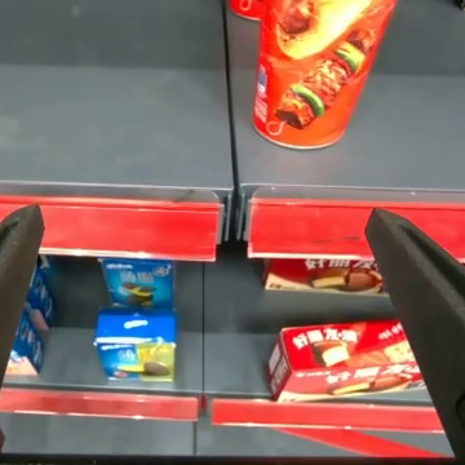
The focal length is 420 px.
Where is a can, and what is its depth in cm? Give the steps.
Position in the image: (322, 34)
Edges: (258, 66), (366, 76)
Span in pixels = √((366 − 258)² + (76 − 66)²) = 108 px
Physical span ≈ 6.3 cm
Depth = focal length × physical span / span in pixels = 420 × 6.3 / 108 = 24.5 cm
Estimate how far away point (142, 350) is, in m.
0.496
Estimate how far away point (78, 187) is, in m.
0.266
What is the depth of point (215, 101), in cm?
31.7
